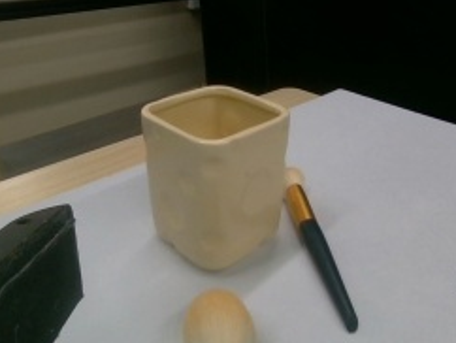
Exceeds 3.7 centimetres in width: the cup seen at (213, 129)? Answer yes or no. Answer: Yes
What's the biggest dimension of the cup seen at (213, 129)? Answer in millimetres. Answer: Best guess, 135 millimetres.
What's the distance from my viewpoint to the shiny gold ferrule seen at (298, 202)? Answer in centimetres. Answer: I'd say 34.8 centimetres.
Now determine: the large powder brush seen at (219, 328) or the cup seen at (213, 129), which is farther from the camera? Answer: the cup
